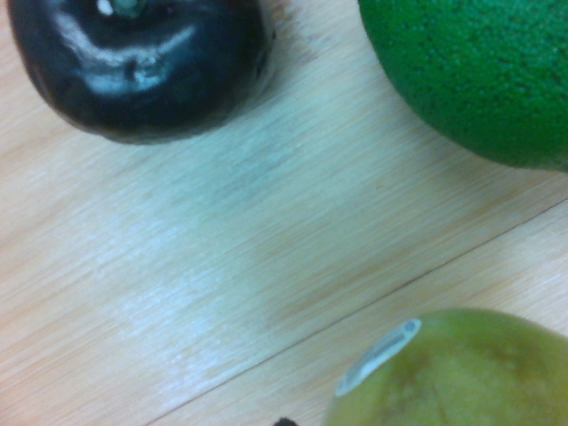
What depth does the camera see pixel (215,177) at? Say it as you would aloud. seven inches
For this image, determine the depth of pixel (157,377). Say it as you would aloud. seven inches
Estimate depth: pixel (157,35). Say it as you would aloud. six inches
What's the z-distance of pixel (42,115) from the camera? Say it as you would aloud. seven inches
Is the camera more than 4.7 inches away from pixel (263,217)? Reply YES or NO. YES
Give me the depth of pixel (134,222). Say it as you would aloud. seven inches
